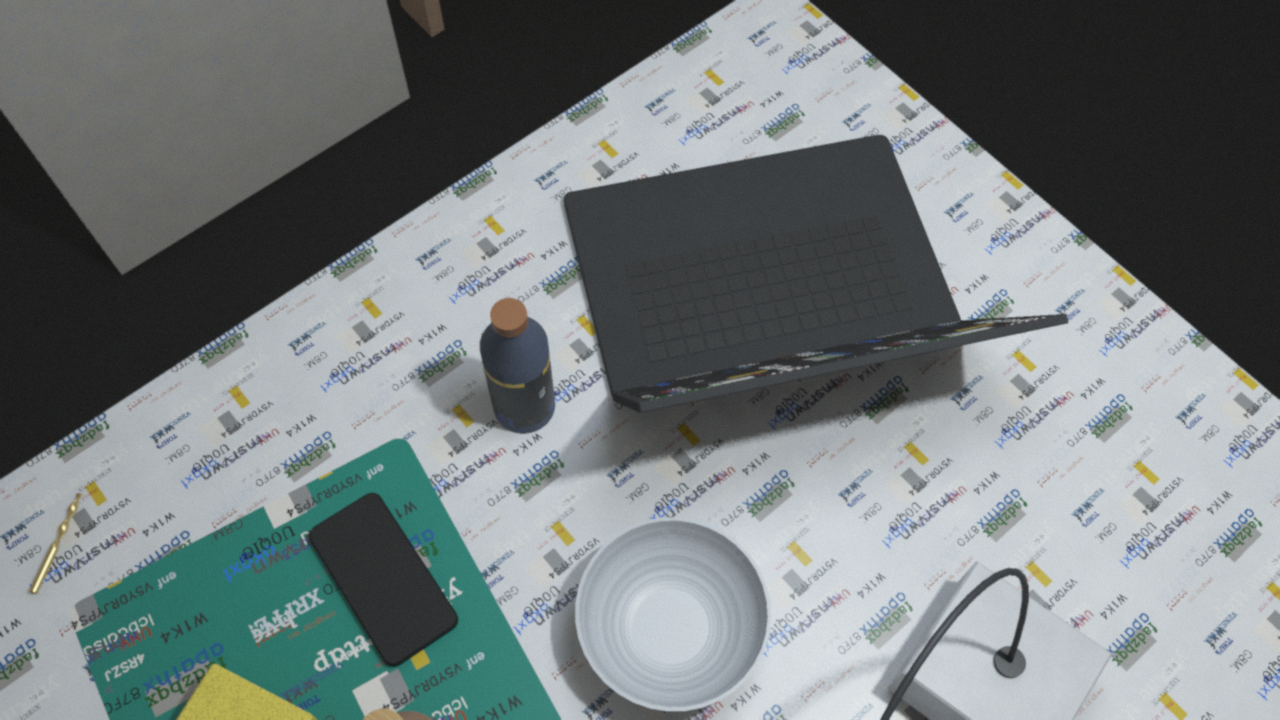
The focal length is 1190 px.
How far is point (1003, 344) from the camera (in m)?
1.166
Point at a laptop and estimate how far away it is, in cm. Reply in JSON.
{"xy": [764, 274], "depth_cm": 118.3}
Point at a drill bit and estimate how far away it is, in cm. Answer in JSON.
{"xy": [54, 547], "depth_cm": 105.3}
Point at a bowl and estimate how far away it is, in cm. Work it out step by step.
Pixel: (673, 614)
Edge pixels: (575, 614), (770, 614)
Size in pixels = 770 - 575 = 195 px
True size ≈ 16.3 cm
Distance from the camera = focal length × true size / size in pixels = 1190 × 16.3 / 195 = 99.5 cm
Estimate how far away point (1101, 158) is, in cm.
233.9
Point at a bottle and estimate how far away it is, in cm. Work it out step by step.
Pixel: (517, 368)
Edge pixels: (484, 371), (550, 360)
Size in pixels = √((550 - 484)² + (371 - 360)²) = 67 px
True size ≈ 5.6 cm
Distance from the camera = focal length × true size / size in pixels = 1190 × 5.6 / 67 = 99.5 cm
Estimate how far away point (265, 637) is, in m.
1.027
